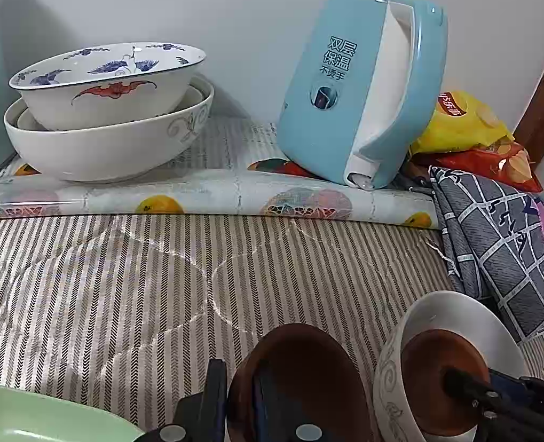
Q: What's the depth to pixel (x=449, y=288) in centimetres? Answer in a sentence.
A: The camera's distance to pixel (x=449, y=288) comes out to 28.3 centimeters.
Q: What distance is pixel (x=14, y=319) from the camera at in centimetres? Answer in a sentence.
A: Along the camera's viewing axis, pixel (x=14, y=319) is 16.5 centimeters out.
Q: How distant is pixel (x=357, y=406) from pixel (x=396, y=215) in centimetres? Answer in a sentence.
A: The vector from pixel (x=396, y=215) to pixel (x=357, y=406) has a length of 22.3 centimeters.
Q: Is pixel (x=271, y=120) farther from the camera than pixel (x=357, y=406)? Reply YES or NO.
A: YES
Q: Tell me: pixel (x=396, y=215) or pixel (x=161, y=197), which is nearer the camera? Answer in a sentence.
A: Between pixel (x=396, y=215) and pixel (x=161, y=197), the one that comes first in depth is pixel (x=161, y=197).
